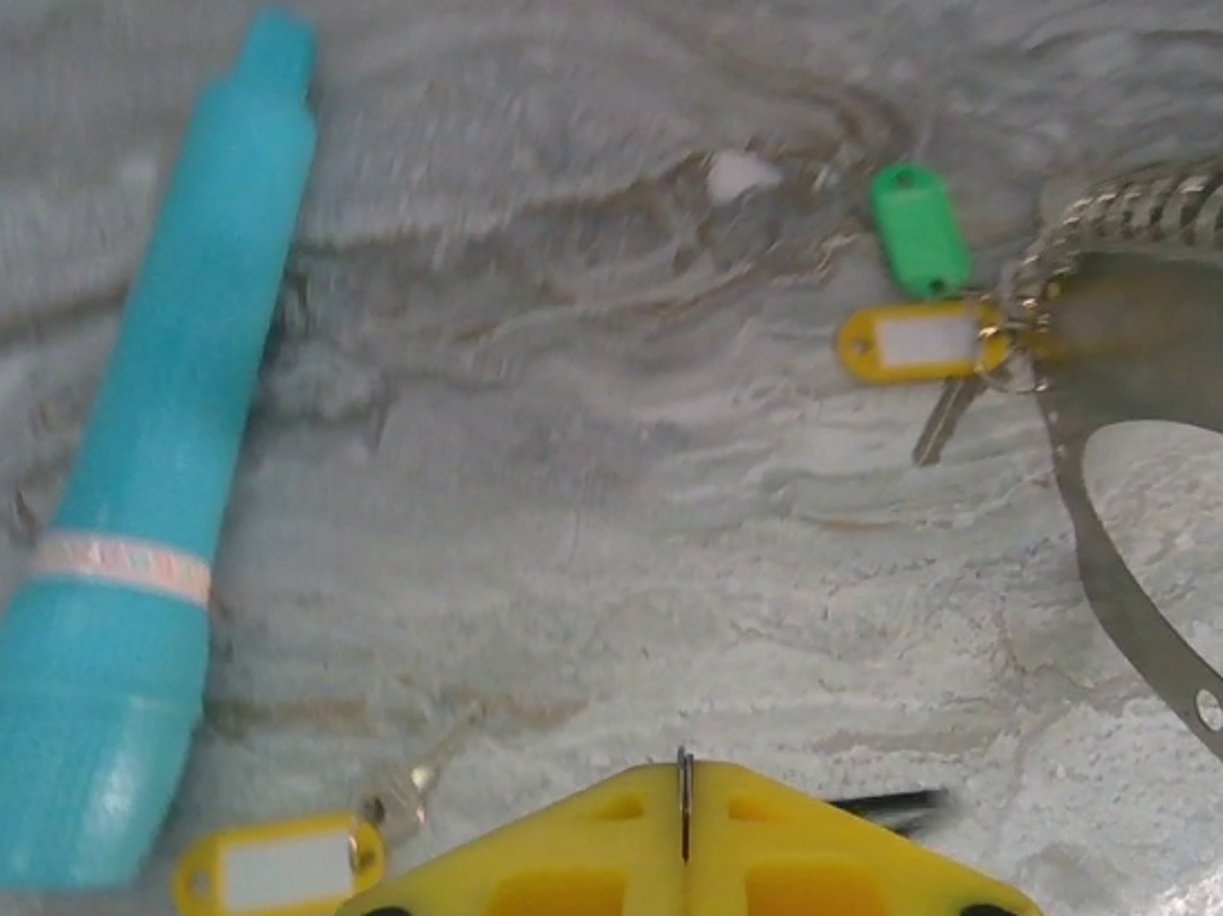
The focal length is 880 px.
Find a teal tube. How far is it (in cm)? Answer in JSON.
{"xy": [153, 486], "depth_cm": 19.7}
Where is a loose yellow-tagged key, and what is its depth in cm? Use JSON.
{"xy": [299, 863], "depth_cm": 20.1}
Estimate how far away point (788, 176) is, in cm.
26.9
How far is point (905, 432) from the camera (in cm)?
24.5
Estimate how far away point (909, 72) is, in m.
0.28
